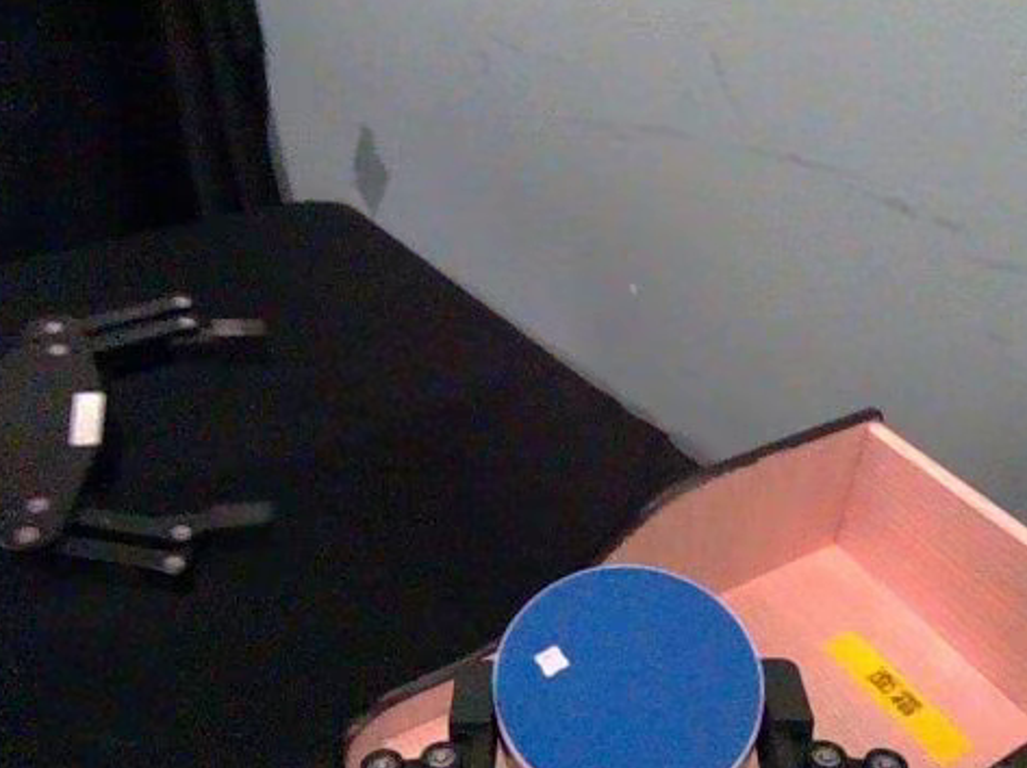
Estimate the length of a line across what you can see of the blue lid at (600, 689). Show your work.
Physical size ≈ 4.6 cm
Opposite edges: (493, 689), (763, 689)
Size in pixels = 763 - 493 = 270 px
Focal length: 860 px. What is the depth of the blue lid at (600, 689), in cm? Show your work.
Distance = focal length · physical size / size in pixels = 860 · 4.6 / 270 = 14.7 cm
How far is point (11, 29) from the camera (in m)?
0.707
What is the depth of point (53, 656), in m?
0.361
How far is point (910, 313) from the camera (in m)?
0.340
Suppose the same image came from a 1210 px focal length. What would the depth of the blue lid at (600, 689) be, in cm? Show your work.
Distance = focal length · physical size / size in pixels = 1210 · 4.6 / 270 = 20.6 cm
